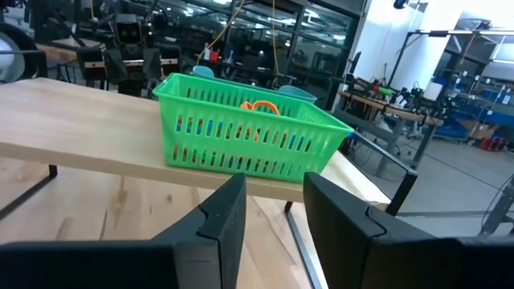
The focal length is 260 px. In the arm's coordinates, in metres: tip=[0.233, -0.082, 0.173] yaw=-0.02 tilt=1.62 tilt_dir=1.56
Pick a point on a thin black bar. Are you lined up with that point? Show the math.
Thin black bar: pixel (20, 200)
Going straight down, the gripper lands: below the picture
Error right in the picture ≈ -0.278 m
Error up in the picture ≈ 0.194 m
Picture right, in the arm's axes = (cos(yaw), sin(yaw)) = (cos(-0.02), sin(-0.02)) = (1.000, -0.020)
Picture up, in the arm's axes = (-sin(yaw), cos(yaw)) = (0.020, 1.000)
Move = error right × picture right + error up × picture up = -0.278 × (1.000, -0.020) + 0.194 × (0.020, 1.000) = (-0.274, 0.200) m
Goal = tip + move = (0.233, -0.082) + (-0.274, 0.200) = (-0.041, 0.118) m
Length of the move = √((-0.274)² + 0.200²) = 0.339 m
Lined up (within 0.02 m)? 0.339 ≥ 0.02, so no
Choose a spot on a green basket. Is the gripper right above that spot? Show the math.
Green basket: pixel (227, 139)
Going straight down, the gripper lands: below the picture
Error right in the picture ≈ -0.029 m
Error up in the picture ≈ 0.090 m
Picture right, in the arm's axes = (cos(yaw), sin(yaw)) = (cos(-0.02), sin(-0.02)) = (1.000, -0.020)
Picture up, in the arm's axes = (-sin(yaw), cos(yaw)) = (0.020, 1.000)
Move = error right × picture right + error up × picture up = -0.029 × (1.000, -0.020) + 0.090 × (0.020, 1.000) = (-0.027, 0.091) m
Goal = tip + move = (0.233, -0.082) + (-0.027, 0.091) = (0.206, 0.009) m
Length of the move = √((-0.027)² + 0.091²) = 0.095 m
Lined up (within 0.02 m)? 0.095 ≥ 0.02, so no
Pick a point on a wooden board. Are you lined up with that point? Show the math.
Wooden board: pixel (77, 127)
Going straight down, the gripper lands: below the picture
Error right in the picture ≈ -0.166 m
Error up in the picture ≈ 0.130 m
Picture right, in the arm's axes = (cos(yaw), sin(yaw)) = (cos(-0.02), sin(-0.02)) = (1.000, -0.020)
Picture up, in the arm's axes = (-sin(yaw), cos(yaw)) = (0.020, 1.000)
Move = error right × picture right + error up × picture up = -0.166 × (1.000, -0.020) + 0.130 × (0.020, 1.000) = (-0.163, 0.133) m
Goal = tip + move = (0.233, -0.082) + (-0.163, 0.133) = (0.070, 0.051) m
Length of the move = √((-0.163)² + 0.133²) = 0.210 m
Lined up (within 0.02 m)? 0.210 ≥ 0.02, so no
